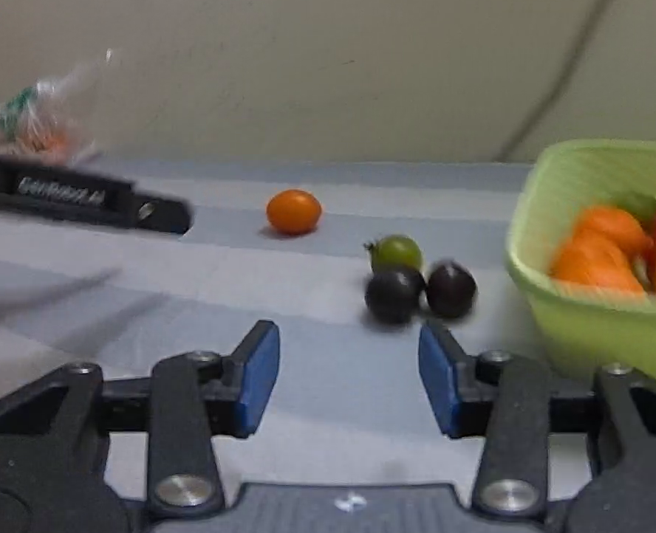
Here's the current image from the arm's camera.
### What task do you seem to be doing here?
Probably sorting small produce

### What is the distance between the camera and the green tomato near (x=396, y=250)? Use inches. Answer in JSON.
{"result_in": 10.5}

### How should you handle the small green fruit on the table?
Close your fingers around it gently so you don't crush it or knock the dark ones beside it.

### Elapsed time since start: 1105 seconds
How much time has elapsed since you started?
1105 seconds have elapsed since the start.

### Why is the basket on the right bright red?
It isn't red; it's light green.

